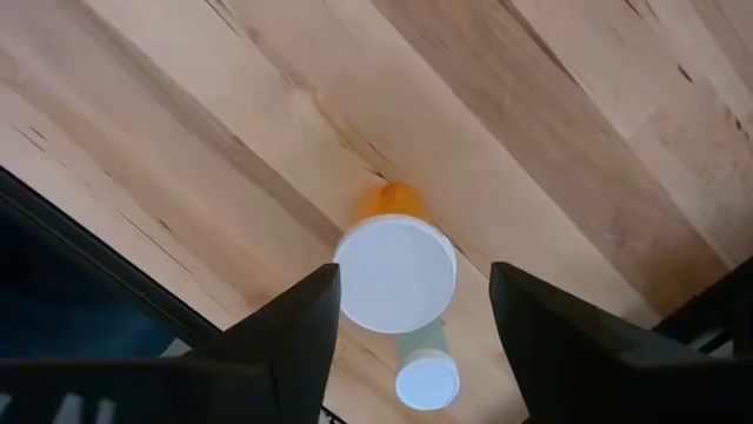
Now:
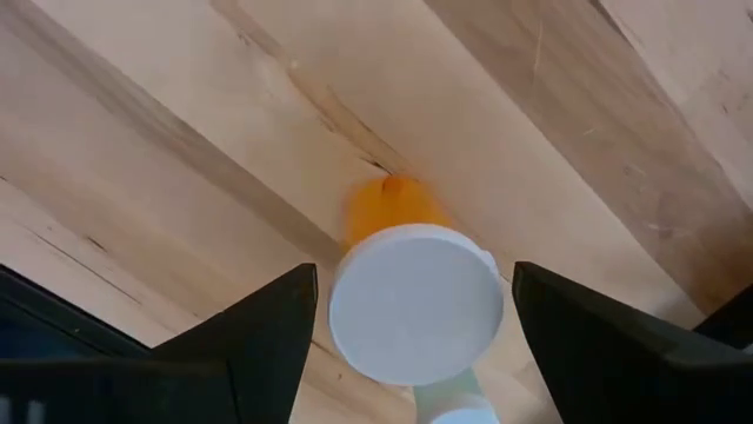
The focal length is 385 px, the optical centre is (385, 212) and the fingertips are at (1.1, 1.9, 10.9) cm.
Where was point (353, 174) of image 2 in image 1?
[359, 181]
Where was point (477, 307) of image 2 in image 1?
[435, 273]
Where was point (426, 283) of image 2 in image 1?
[398, 253]
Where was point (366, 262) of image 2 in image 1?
[357, 241]
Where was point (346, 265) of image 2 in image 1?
[342, 242]
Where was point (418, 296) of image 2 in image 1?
[393, 262]
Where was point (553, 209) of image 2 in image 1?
[522, 216]
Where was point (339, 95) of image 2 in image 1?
[353, 121]
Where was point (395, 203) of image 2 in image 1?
[391, 204]
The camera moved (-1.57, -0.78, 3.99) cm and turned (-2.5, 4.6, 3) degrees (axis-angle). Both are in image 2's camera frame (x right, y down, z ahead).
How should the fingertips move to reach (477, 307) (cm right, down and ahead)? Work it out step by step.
In image 1: (435, 273)
Lens distortion: small
Without the rotation = (435, 273) rotated by (2.5, -4.6, -3) degrees = (406, 254)
Disparity in x = 406 − 477 = -71 px
Pixels from centre = 406 − 385 = 21 px
Depth = (focal length × move right − pixels from centre × move ahead) ÷ disparity = (385 × (-1.57) − 21 × 3.99) ÷ (-71) = (-604.45 − 83.79) ÷ (-71) = -688.24 ÷ (-71) = 9.7 cm
Right of the camera = (x − centre x) × depth ÷ focal length = (477 − 385) × 9.7 ÷ 385 = 2.3 cm
Down from the camera = (y − centre y) × depth ÷ focal length = (307 − 212) × 9.7 ÷ 385 = 2.4 cm
From the fingertips = (right, down, depth) − fingertips = (2.3, 2.4, 9.7) − (1.1, 1.9, 10.9) = (1.2, 0.5, -1.2) cm
Between the fingers? yes
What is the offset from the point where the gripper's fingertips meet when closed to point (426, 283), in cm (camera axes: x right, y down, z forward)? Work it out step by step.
In image 1: (398, 253)
Lens distortion: small
Without the rotation = (398, 253) rotated by (2.5, -4.6, -3) degrees = (369, 236)
Disparity in x = 369 − 426 = -57 px
Pixels from centre = 369 − 385 = -16 px
Depth = (focal length × move right − pixels from centre × move ahead) ÷ disparity = (385 × (-1.57) − (-16) × 3.99) ÷ (-57) = (-604.45 − (-63.84)) ÷ (-57) = -540.61 ÷ (-57) = 9.5 cm
Right of the camera = (x − centre x) × depth ÷ focal length = (426 − 385) × 9.5 ÷ 385 = 1.0 cm
Down from the camera = (y − centre y) × depth ÷ focal length = (283 − 212) × 9.5 ÷ 385 = 1.8 cm
From the fingertips = (right, down, depth) − fingertips = (1.0, 1.8, 9.5) − (1.1, 1.9, 10.9) = (-0.1, -0.1, -1.4) cm
Between the fingers? yes
